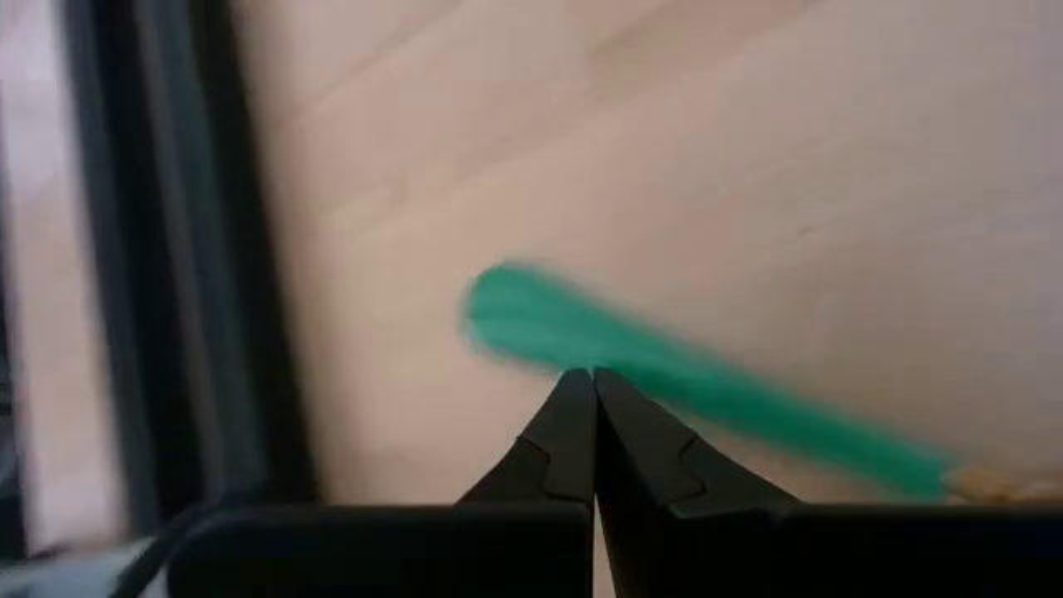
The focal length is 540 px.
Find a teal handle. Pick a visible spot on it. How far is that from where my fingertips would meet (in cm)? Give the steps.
Where the fingertips would meet: pixel (586, 398), depth ≈ 11.0 cm
Teal handle: pixel (533, 318), depth ≈ 12.8 cm
Forward = object depth - fingertip depth = 12.8 - 11.0 = 1.8 cm
Right of the fingertips ≈ -1.1 cm
Down from the fingertips ≈ -1.6 cm
Distance = √(forward² + right² + down²) = √(1.8² + (-1.1)² + (-1.6)²) = 2.6 cm
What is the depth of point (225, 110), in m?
0.170
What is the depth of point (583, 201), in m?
0.124
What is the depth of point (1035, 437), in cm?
8.4
